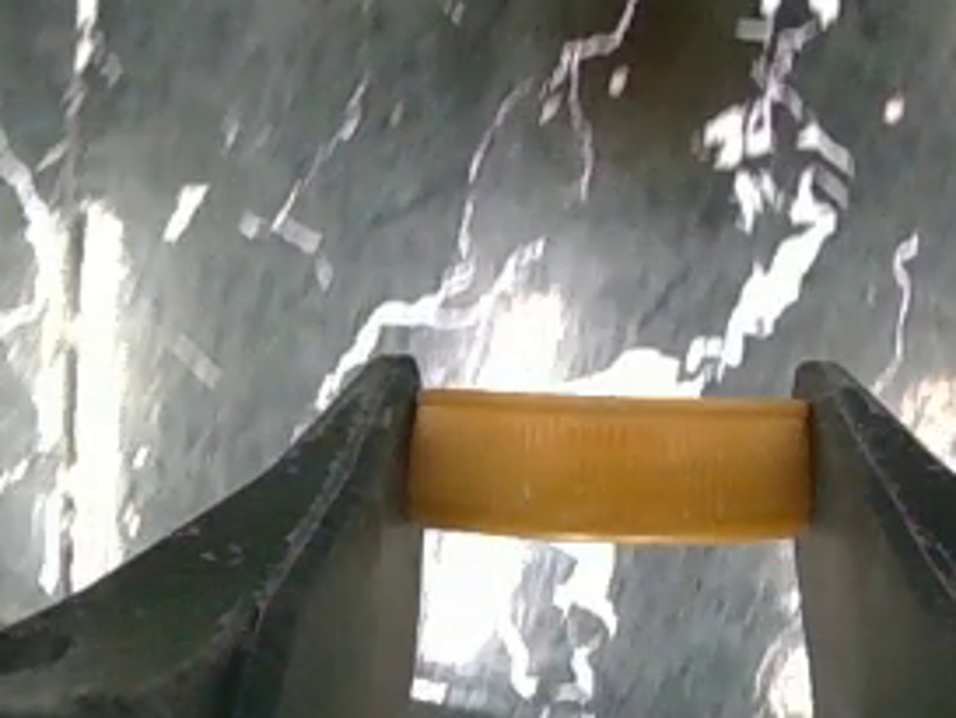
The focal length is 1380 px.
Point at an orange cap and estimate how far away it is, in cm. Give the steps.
Location: (611, 464)
Edges: (608, 540), (613, 397)
Size in pixels = √((613 − 608)² + (540 − 397)²) = 143 px
Real size ≈ 1.4 cm
Depth = focal length × real size / size in pixels = 1380 × 1.4 / 143 = 13.5 cm
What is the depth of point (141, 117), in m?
0.163
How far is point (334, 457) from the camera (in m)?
0.113
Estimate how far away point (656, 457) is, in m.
0.133
